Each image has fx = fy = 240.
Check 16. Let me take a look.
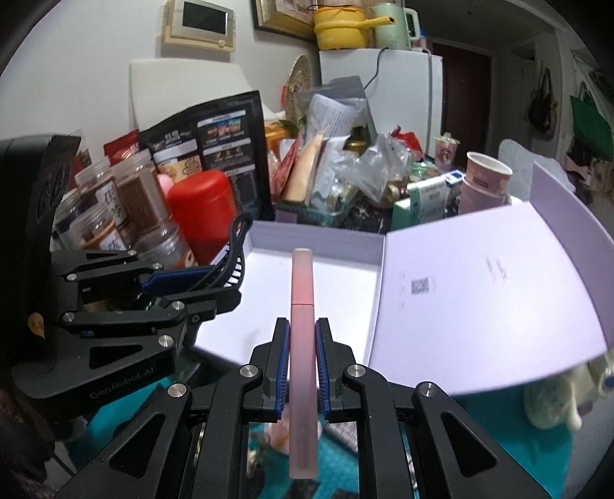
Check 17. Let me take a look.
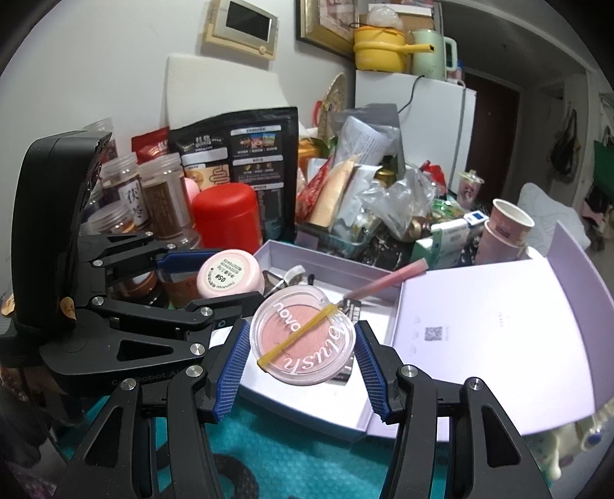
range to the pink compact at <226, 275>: 16.1 cm
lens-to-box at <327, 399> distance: 23.2 cm
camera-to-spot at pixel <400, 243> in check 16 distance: 28.2 cm
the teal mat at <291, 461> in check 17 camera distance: 17.6 cm
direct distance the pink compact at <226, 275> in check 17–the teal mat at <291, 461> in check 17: 19.8 cm
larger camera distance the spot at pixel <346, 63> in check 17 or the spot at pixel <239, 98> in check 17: the spot at pixel <346, 63> in check 17
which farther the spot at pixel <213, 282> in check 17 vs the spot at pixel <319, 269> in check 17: the spot at pixel <319, 269> in check 17
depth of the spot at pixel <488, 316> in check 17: 18.4 cm
